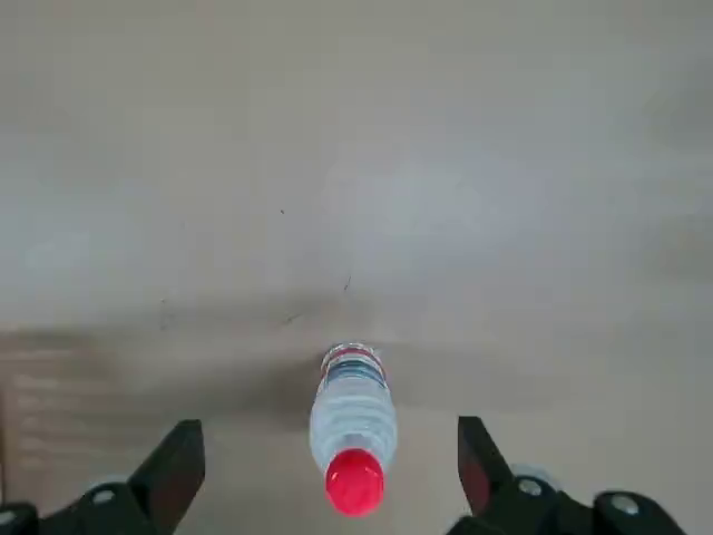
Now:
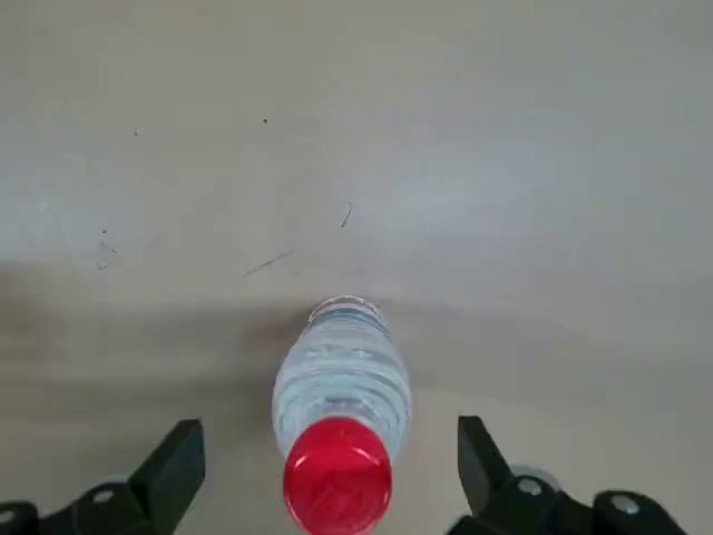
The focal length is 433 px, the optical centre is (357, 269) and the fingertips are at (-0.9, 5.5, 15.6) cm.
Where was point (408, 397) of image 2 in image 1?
[397, 428]
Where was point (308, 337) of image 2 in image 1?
[329, 390]
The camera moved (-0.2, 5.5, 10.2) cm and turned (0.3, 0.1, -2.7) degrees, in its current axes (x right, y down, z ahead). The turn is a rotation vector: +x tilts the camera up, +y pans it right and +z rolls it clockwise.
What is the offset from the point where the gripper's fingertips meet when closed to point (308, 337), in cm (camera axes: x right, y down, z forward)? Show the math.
Match in image 1: (329, 390)
Lens distortion: small
With the camera's turn undone = (329, 390) rotated by (-0.3, -0.1, 2.7) degrees = (322, 391)
Disparity in y = 391 - 337 = 54 px
Pixels from centre = 391 - 269 = 122 px
Depth = (focal length · move down - pixels from centre · move ahead) / disparity = (433 · 5.5 - 122 · 10.2) / 54 = (2381.5 - 1244.4) / 54 = 1137.1 / 54 = 21.1 cm
Right of the camera = (x - centre x) · depth / focal length = (308 - 357) · 21.1 / 433 = -2.4 cm
Down from the camera = (y - centre y) · depth / focal length = (337 - 269) · 21.1 / 433 = 3.3 cm
From the fingertips = (right, down, depth) - fingertips = (-2.4, 3.3, 21.1) - (-0.9, 5.5, 15.6) = (-1.5, -2.2, 5.5) cm
Between the fingers? no
